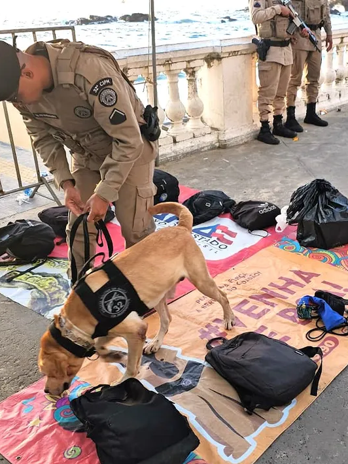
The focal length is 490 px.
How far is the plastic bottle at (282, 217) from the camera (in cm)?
482.4
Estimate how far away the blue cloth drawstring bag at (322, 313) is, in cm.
331.8
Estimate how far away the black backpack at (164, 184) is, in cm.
535.2
